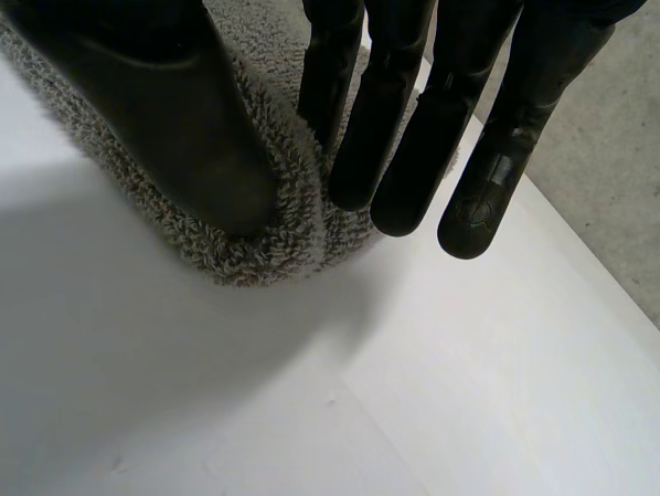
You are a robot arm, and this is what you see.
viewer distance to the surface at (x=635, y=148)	529 mm
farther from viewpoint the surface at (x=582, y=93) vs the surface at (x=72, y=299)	the surface at (x=582, y=93)
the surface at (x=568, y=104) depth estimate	551 mm
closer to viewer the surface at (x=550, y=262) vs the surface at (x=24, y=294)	the surface at (x=24, y=294)
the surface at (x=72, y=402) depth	91 mm
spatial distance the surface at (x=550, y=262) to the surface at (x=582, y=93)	277 mm
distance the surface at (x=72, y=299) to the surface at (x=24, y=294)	9 mm
